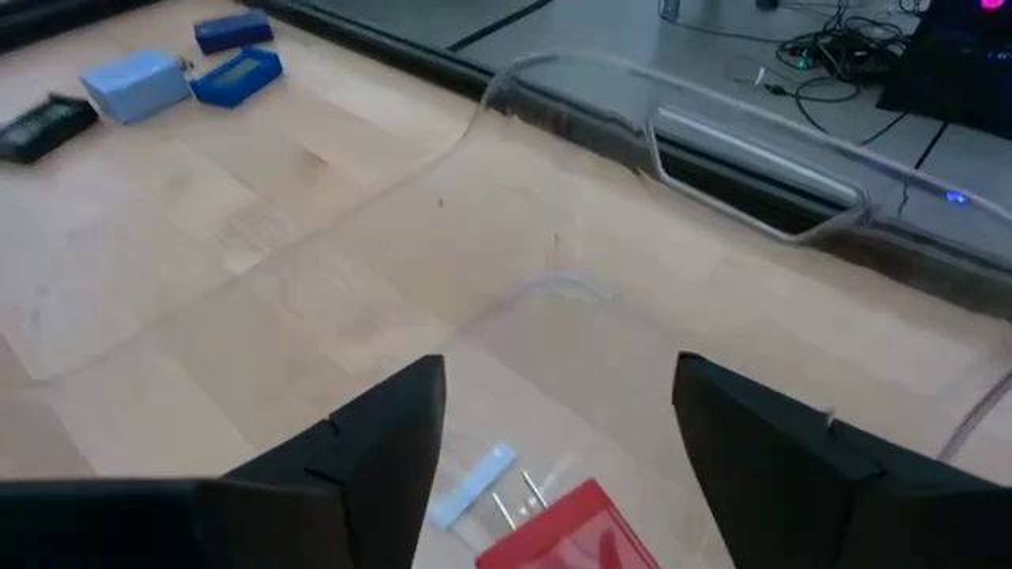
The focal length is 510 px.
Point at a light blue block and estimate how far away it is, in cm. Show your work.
Location: (138, 84)
Endpoints: (125, 58), (148, 115)
Size in the image = √((148 − 125)² + (115 − 58)²) = 61 px
Physical size ≈ 4.5 cm
Depth = focal length × physical size ÷ size in the image = 510 × 4.5 ÷ 61 = 37.6 cm
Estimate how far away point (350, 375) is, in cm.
22.5
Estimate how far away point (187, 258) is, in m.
0.273
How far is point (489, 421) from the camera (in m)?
0.210
